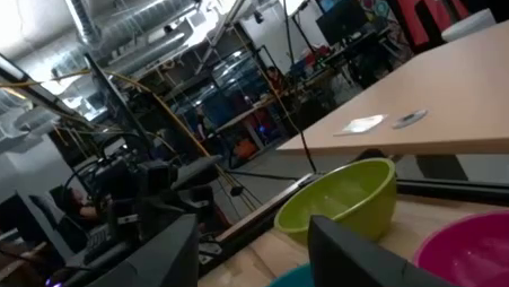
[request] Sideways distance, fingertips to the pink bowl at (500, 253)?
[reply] 0.241 m right
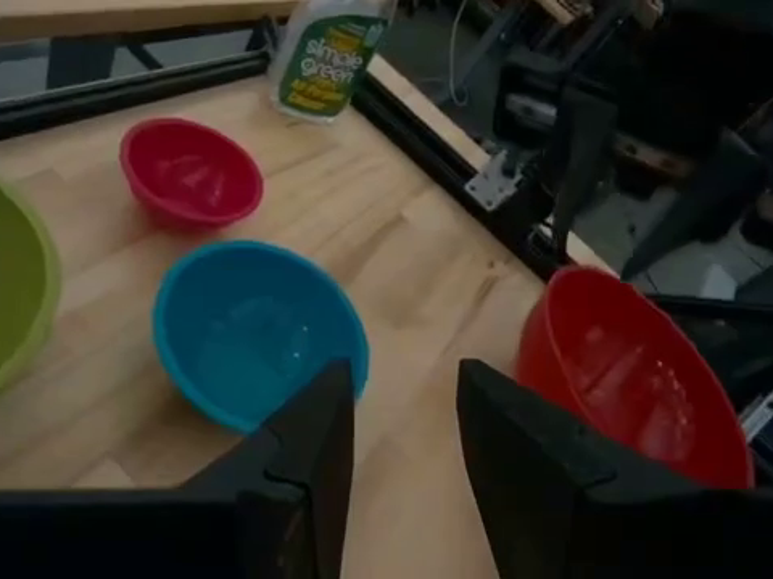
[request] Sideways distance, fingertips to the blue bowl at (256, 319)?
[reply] 0.098 m left
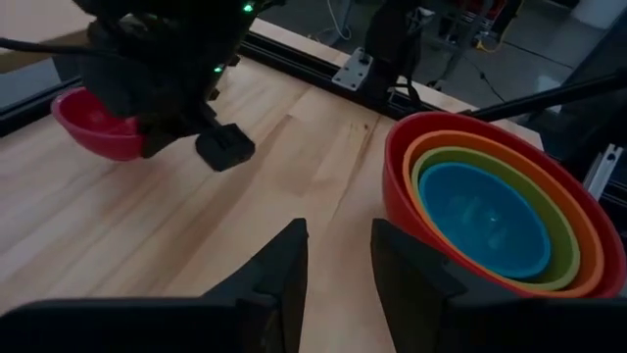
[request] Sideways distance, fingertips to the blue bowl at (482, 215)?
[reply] 0.198 m right
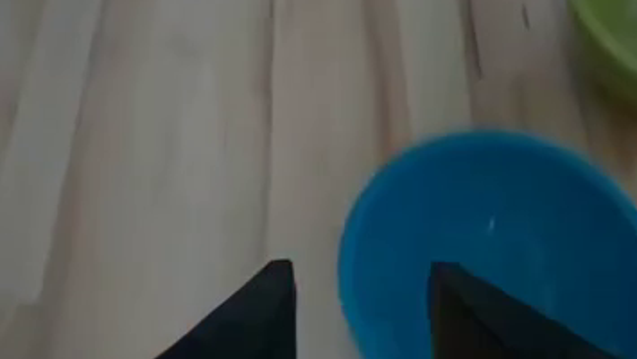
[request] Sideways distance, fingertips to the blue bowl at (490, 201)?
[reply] 0.095 m right
